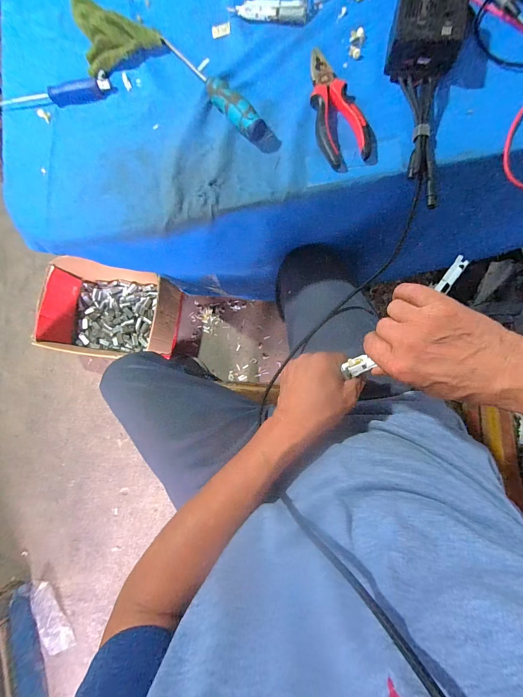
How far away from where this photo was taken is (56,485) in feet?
3.37

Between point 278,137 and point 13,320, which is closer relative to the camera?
point 278,137

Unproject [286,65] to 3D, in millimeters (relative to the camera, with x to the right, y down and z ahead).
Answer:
(33, -370, 395)

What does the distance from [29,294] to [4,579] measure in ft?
3.26

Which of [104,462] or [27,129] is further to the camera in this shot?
[104,462]

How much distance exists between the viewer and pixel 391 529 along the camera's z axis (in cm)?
25.0

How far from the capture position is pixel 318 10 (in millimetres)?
405

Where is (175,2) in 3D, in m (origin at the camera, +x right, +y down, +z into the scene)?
(-0.124, -0.500, 0.437)

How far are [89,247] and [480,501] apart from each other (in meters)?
0.56

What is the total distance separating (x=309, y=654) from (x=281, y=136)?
50.5 centimetres

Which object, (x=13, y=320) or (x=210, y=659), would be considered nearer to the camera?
(x=210, y=659)

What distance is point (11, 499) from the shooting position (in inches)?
40.89

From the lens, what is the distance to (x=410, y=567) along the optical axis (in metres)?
0.22

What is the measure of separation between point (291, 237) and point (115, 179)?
0.27 meters

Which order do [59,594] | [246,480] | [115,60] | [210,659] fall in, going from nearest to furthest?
1. [210,659]
2. [246,480]
3. [115,60]
4. [59,594]

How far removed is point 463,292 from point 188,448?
867mm

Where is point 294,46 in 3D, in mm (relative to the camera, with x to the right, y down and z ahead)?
(44, -399, 399)

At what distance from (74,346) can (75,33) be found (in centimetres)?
81.8

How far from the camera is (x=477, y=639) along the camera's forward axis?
0.549ft

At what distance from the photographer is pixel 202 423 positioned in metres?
0.46

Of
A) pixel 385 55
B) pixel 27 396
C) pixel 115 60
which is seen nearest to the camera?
pixel 385 55

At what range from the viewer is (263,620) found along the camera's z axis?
8.90 inches

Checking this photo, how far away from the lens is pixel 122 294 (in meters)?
1.04
